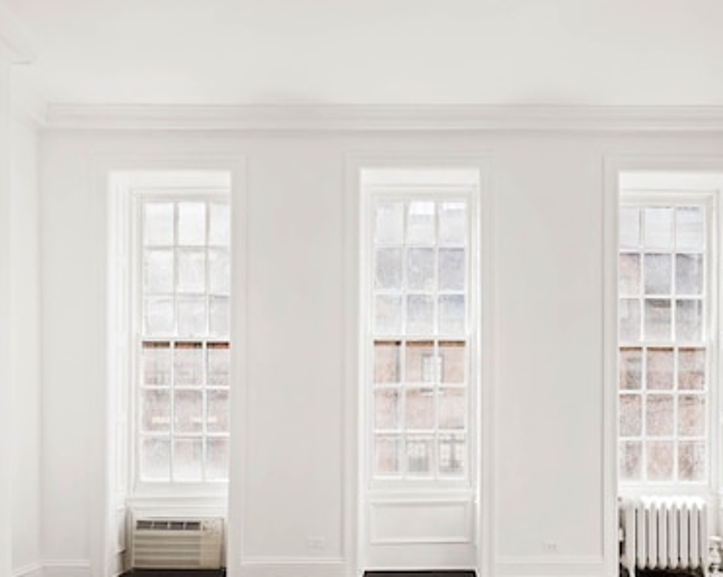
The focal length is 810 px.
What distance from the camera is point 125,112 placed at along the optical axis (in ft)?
19.7

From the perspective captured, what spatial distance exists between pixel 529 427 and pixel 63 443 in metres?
3.29

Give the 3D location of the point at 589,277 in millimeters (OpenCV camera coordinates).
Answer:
(1628, -77, 5697)

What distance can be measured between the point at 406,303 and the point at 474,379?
793mm

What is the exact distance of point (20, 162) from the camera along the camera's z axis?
5835mm

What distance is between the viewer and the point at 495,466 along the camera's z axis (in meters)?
5.58

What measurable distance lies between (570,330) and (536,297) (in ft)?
1.09

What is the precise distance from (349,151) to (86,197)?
190 centimetres

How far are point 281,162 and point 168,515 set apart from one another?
108 inches

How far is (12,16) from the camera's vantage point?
4.75 m

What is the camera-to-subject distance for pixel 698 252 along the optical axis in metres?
6.10

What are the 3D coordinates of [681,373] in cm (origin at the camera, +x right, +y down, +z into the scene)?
(244, 64, 597)

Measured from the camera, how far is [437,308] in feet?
20.4

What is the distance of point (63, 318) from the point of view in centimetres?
595

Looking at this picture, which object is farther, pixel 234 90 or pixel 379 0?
pixel 234 90

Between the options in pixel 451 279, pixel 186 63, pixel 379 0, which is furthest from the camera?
pixel 451 279

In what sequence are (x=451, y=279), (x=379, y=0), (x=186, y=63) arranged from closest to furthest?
(x=379, y=0) → (x=186, y=63) → (x=451, y=279)

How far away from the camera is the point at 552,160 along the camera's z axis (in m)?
5.82

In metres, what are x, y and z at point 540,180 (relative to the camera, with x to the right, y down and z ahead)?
(1.29, -0.77, 5.81)

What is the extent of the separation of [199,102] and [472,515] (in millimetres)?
3546

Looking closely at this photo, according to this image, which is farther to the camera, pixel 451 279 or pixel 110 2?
pixel 451 279

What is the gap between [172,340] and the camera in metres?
6.28

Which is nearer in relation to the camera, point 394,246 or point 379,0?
point 379,0
